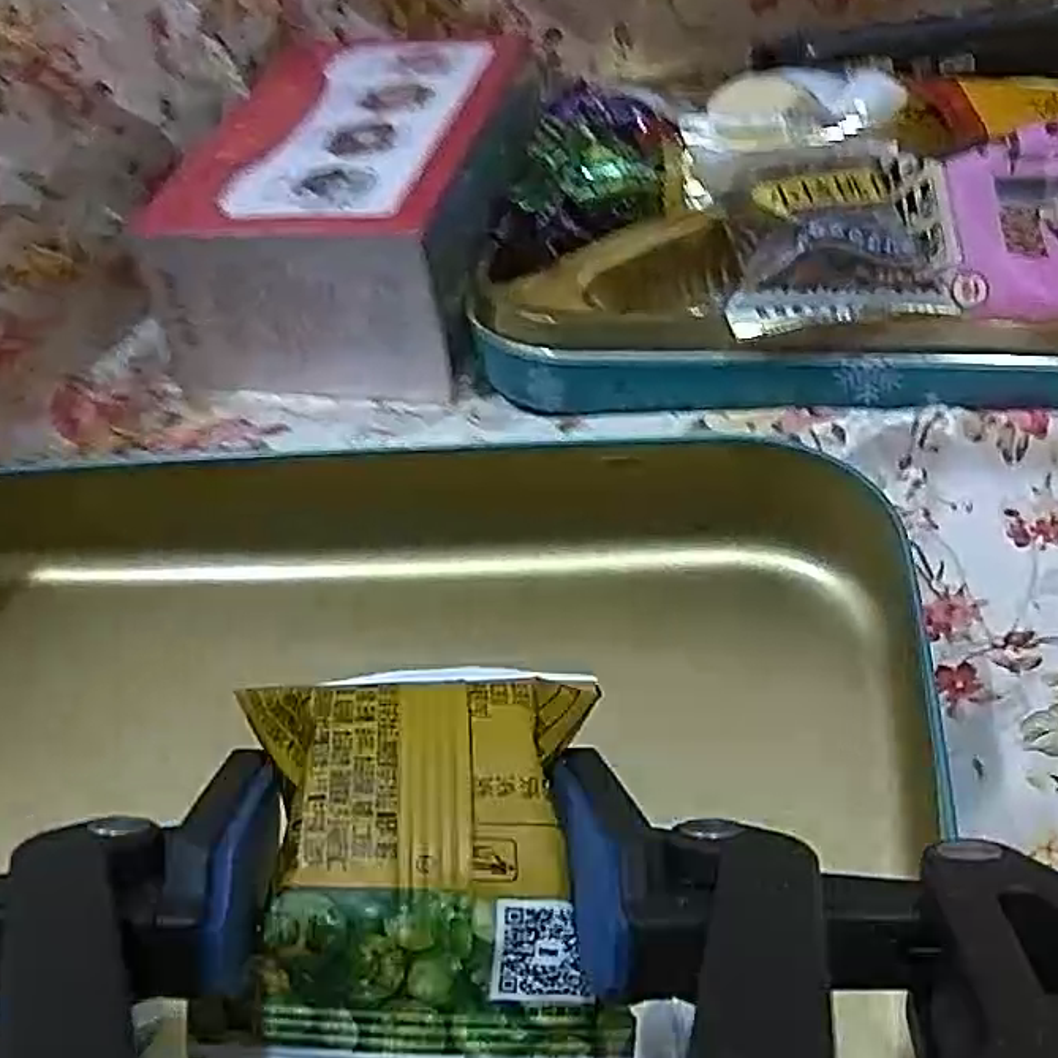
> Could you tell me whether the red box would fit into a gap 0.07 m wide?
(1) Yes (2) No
2
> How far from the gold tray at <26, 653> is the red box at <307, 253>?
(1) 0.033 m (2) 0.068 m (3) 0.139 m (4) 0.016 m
3
